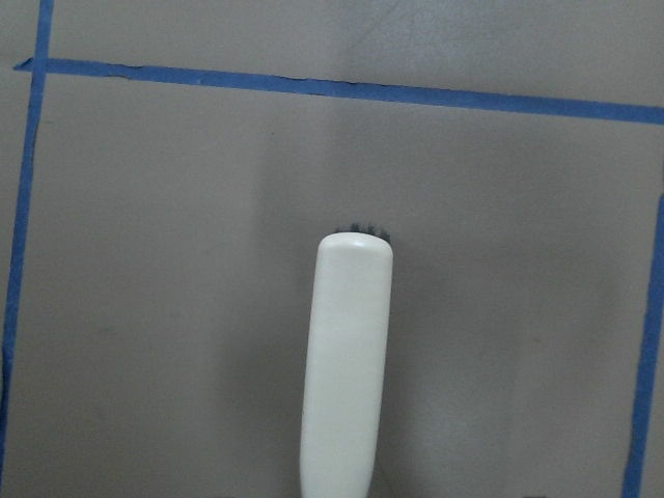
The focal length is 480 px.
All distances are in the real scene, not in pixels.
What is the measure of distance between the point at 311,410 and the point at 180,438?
4.58 inches

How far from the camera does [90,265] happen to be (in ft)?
1.036

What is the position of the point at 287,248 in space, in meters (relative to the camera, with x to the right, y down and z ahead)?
(-0.028, 0.001, 0.300)

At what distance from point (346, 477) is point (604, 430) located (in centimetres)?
15.6

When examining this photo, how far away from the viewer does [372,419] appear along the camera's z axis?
0.246 meters

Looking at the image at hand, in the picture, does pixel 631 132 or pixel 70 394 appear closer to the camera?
pixel 631 132

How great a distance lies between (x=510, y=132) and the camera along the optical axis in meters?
0.284

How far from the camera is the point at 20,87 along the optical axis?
0.319m

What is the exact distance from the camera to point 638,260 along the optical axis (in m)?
0.276

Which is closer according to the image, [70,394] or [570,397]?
[570,397]

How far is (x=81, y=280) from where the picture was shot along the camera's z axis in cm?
31.7

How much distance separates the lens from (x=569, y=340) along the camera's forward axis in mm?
282

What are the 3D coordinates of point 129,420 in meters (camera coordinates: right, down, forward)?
(-0.134, 0.114, 0.314)

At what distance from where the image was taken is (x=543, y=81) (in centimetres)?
28.1

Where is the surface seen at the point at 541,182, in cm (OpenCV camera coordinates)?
(12.2, -3.8, 28.2)

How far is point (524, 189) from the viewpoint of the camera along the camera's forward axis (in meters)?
0.283

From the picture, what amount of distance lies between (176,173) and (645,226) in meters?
0.284

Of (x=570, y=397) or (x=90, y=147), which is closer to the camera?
(x=570, y=397)

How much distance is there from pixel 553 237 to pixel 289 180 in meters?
0.161

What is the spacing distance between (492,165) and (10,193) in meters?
0.313

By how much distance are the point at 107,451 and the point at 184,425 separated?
0.057m
